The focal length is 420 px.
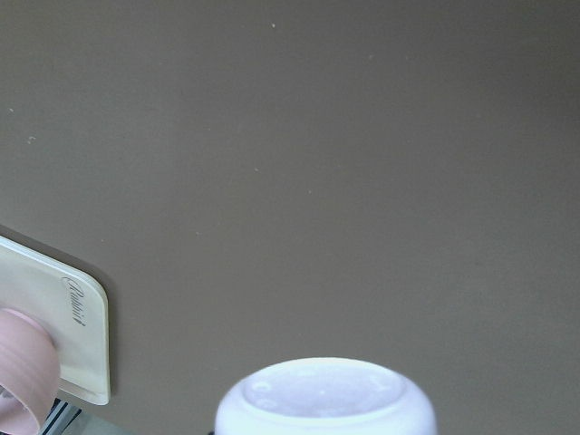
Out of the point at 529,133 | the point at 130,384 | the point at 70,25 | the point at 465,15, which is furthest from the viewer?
the point at 130,384

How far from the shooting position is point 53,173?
1.254 feet

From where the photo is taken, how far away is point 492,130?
25.3cm

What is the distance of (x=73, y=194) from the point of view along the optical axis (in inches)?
15.40

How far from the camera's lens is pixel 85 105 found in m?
0.327

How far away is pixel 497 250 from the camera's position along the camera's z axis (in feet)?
0.987

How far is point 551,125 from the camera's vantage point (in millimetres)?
242

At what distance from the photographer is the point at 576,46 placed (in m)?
0.216

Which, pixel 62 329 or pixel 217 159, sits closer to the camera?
pixel 217 159

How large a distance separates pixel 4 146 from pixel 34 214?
77 millimetres

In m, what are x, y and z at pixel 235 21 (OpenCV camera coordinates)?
(-0.034, -0.121, 0.257)

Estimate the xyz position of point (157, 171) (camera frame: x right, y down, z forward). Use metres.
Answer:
(-0.109, -0.040, 0.346)

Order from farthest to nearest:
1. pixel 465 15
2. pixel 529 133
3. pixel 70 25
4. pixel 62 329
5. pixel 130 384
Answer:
1. pixel 130 384
2. pixel 62 329
3. pixel 70 25
4. pixel 529 133
5. pixel 465 15

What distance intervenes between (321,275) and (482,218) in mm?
137

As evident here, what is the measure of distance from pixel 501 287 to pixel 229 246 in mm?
222

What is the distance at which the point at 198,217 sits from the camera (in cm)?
36.5

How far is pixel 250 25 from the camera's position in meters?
0.256

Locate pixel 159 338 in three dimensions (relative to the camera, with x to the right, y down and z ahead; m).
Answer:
(-0.155, 0.140, 0.497)

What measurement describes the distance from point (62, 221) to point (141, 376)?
0.842 feet

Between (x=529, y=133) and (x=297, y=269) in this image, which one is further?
(x=297, y=269)

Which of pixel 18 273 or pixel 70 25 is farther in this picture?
pixel 18 273

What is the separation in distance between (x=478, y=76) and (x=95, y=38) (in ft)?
0.821

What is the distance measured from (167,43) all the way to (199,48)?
23 mm
